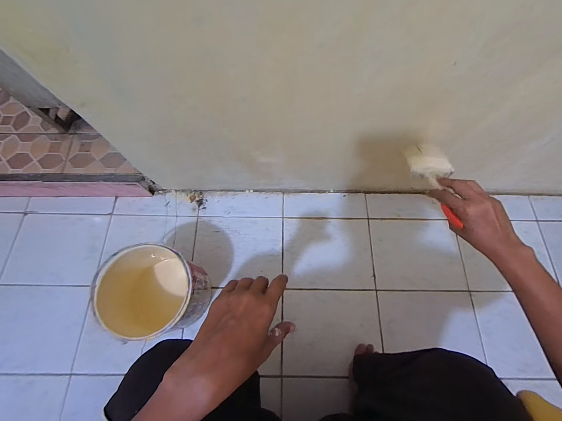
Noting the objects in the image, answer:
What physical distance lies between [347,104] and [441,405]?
440 mm

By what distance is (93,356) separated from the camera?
25.06 inches

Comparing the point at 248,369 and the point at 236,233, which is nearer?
the point at 248,369

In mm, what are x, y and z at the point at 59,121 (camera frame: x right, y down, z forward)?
(-595, -239, 686)

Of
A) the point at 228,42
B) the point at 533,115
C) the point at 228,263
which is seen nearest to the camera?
the point at 228,42

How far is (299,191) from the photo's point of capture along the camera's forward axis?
0.769m

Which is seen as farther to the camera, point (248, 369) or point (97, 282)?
point (97, 282)

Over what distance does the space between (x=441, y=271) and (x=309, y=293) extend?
1.220 feet

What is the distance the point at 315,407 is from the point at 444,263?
1.635ft

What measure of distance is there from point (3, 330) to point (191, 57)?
0.836 metres

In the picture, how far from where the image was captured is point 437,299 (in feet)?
2.197

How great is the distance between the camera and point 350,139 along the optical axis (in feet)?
1.736

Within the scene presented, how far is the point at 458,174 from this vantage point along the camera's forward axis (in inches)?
25.32

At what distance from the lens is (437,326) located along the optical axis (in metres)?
0.645

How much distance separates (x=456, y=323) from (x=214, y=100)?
2.495 ft

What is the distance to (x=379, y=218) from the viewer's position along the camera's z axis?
739 mm

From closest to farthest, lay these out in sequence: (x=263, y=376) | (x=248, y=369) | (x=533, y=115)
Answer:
(x=248, y=369) < (x=533, y=115) < (x=263, y=376)

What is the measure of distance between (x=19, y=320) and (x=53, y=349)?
0.122 meters

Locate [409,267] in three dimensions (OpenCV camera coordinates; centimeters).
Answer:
(35.2, 15.6, 70.3)

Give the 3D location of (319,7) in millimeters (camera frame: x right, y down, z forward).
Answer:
(45, -236, 297)

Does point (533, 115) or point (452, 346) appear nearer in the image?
point (533, 115)

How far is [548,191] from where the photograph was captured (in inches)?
28.67

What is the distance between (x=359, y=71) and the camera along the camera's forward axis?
0.370 meters
